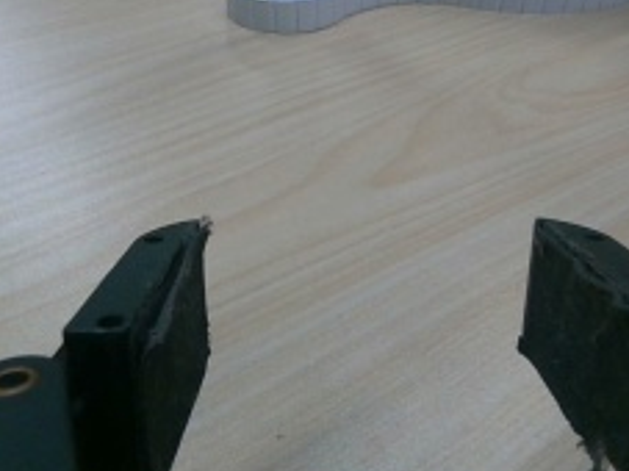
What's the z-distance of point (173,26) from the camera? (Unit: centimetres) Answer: 27.7 centimetres
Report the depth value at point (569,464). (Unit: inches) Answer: 5.0 inches
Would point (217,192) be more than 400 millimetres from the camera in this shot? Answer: no
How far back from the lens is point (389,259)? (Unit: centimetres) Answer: 17.0 centimetres
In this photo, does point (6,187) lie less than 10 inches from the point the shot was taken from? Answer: yes
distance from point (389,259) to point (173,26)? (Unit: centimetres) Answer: 17.2 centimetres
